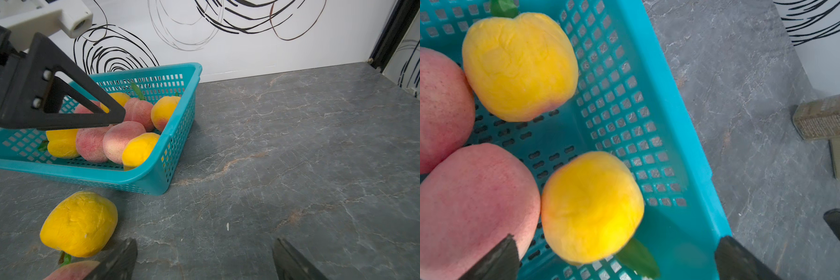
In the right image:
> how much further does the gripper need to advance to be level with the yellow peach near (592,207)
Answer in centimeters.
About 3.6 centimeters, forward only.
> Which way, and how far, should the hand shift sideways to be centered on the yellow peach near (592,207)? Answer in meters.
Maybe 0.015 meters left.
